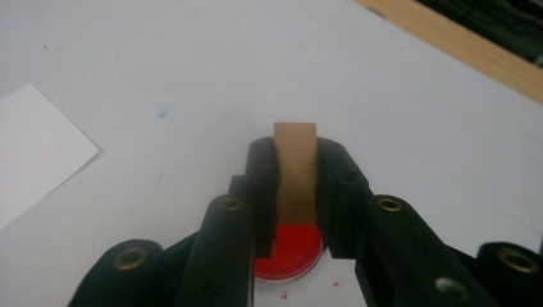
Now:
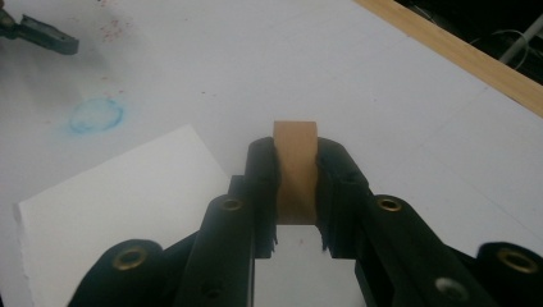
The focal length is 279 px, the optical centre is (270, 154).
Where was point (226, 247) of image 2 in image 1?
on the gripper
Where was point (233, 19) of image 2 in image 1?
out of view
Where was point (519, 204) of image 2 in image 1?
[366, 105]
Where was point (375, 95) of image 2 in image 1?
[237, 23]
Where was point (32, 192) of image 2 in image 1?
out of view
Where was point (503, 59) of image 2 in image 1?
out of view
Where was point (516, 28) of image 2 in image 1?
out of view
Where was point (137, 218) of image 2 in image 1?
out of view
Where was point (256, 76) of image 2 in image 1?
[107, 21]
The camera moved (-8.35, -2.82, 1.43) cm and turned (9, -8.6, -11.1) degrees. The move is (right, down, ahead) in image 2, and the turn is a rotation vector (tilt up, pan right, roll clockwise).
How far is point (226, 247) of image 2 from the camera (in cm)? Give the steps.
Same point in image 1: it moves with the camera, so can't triangulate
Estimated depth ≈ 6.0 cm
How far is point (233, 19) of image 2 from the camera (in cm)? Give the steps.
Same point in image 1: out of view, so can't triangulate
Estimated depth ≈ 37.0 cm
